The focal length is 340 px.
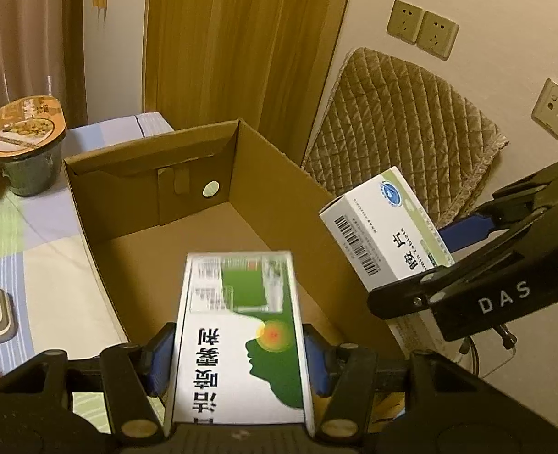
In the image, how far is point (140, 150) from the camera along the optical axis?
31.9 centimetres

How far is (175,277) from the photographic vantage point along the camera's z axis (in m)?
0.361

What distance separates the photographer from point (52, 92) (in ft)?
3.612

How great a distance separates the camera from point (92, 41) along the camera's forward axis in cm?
88.2

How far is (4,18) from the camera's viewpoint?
0.765 meters

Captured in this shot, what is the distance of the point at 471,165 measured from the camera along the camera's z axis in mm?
543

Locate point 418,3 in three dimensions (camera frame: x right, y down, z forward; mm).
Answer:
(311, -472, 561)

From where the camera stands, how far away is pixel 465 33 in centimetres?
50.8

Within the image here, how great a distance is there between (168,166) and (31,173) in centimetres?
20.6

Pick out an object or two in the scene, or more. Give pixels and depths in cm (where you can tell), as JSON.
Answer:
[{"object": "checked tablecloth", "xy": [31, 249], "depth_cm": 33.5}, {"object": "green-and-white medicine carton", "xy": [242, 322]}]

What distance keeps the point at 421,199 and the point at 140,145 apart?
0.550 m

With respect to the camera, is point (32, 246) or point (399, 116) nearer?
point (32, 246)

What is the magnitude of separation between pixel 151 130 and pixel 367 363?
0.592 meters

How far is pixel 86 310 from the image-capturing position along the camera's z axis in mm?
304

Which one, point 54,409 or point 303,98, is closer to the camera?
point 54,409

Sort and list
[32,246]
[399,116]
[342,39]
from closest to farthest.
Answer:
1. [32,246]
2. [399,116]
3. [342,39]

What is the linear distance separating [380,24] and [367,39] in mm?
58

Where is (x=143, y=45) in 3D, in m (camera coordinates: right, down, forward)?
(-0.244, -0.347, 0.534)
